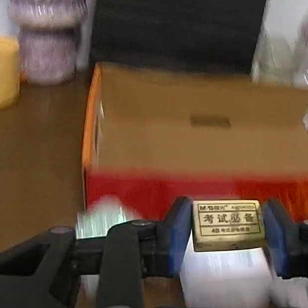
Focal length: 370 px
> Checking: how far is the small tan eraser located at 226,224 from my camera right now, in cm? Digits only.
13.1
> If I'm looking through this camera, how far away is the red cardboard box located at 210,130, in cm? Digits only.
50.8
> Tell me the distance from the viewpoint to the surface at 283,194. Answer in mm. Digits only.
314
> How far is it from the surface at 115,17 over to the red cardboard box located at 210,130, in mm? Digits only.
217
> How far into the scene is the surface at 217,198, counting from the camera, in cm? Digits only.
30.6
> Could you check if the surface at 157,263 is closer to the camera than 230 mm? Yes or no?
yes
